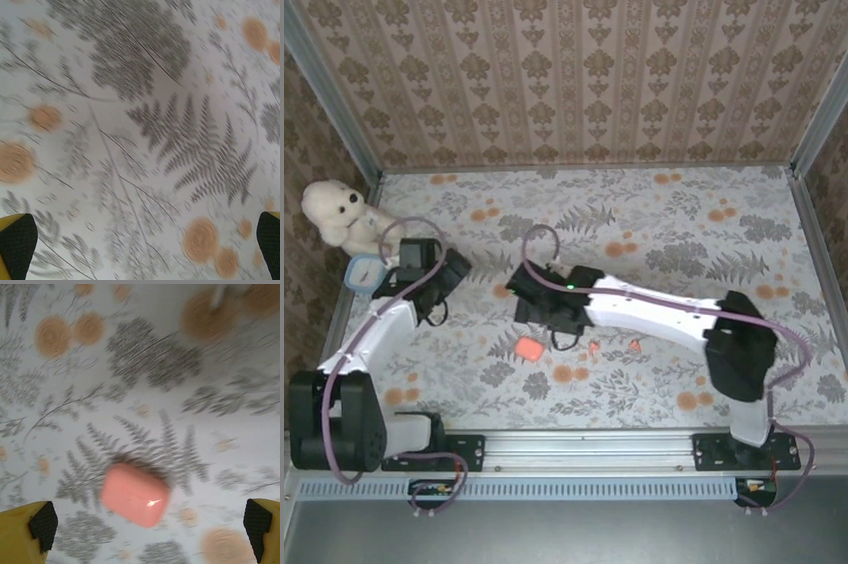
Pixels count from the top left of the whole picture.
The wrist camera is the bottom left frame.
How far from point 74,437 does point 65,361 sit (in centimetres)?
7.4

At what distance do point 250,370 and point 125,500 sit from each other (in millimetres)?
145

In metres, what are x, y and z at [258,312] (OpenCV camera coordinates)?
(0.089, -0.084, 0.165)

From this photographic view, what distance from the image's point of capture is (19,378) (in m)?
0.242

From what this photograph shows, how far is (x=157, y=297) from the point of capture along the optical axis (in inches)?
7.41

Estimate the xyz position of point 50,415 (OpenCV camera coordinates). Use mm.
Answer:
(-90, -8, 234)

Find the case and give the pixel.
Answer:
(135,495)

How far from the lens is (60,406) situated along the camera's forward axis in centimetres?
22.9

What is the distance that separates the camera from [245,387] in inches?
6.81

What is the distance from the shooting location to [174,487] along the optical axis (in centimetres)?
19.9

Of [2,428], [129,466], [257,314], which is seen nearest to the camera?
[257,314]

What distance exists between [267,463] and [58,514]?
209mm

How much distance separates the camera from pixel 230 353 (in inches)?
6.87

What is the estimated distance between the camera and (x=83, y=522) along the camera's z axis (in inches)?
9.21

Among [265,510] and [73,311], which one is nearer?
[265,510]

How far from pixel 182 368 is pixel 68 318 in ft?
0.394

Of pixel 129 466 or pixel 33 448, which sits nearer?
pixel 129 466

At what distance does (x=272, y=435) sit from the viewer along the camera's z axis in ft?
0.558
